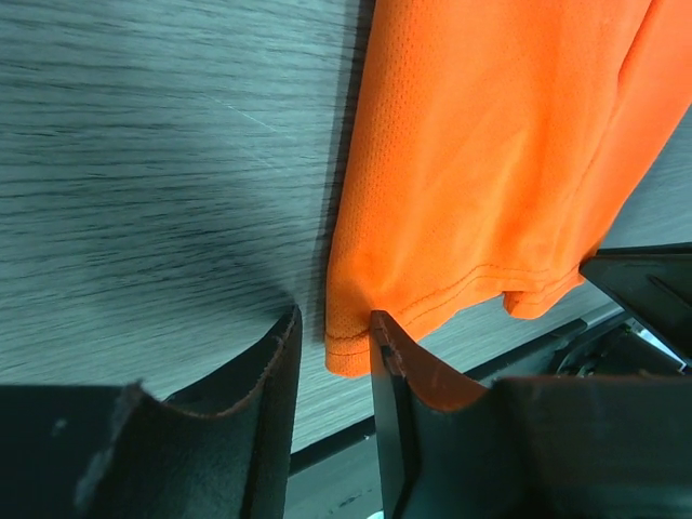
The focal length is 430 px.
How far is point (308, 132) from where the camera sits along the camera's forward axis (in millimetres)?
114

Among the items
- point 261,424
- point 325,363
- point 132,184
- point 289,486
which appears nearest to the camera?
point 261,424

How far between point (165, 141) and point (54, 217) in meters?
0.029

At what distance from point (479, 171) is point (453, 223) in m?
0.022

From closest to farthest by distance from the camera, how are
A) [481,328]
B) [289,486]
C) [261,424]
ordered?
[261,424], [289,486], [481,328]

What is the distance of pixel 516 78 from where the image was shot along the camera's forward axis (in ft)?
0.473

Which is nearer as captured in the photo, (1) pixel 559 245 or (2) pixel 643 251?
(1) pixel 559 245

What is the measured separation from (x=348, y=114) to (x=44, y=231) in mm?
79

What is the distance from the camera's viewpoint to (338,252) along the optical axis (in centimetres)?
13.8

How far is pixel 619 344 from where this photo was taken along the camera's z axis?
0.403 m

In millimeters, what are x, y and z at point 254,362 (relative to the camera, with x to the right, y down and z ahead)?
(-20, 22, 91)

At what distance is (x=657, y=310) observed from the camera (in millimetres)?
249

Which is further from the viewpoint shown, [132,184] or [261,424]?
[132,184]

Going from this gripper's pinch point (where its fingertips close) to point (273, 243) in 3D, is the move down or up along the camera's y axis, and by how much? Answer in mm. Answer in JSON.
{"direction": "up", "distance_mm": 24}

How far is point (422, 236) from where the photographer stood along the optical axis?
0.157 m

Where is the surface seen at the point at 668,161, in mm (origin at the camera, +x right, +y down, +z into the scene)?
(217, -68, 283)

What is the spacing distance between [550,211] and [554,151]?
0.028 meters

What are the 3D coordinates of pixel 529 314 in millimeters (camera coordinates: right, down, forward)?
(102, 29, 236)

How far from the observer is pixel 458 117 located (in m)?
0.137

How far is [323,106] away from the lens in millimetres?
112

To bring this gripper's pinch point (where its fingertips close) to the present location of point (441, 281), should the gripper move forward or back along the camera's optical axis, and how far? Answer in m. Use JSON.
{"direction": "forward", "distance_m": 0.031}

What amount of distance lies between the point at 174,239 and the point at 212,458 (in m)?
0.069

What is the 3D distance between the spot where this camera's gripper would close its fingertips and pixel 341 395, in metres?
0.067

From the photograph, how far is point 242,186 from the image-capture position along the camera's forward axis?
0.366 ft

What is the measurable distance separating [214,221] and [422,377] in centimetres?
6.7

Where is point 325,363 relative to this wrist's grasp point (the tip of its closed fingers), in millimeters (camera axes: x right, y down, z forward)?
(-5, 22, 20)

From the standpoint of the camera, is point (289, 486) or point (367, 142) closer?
point (367, 142)
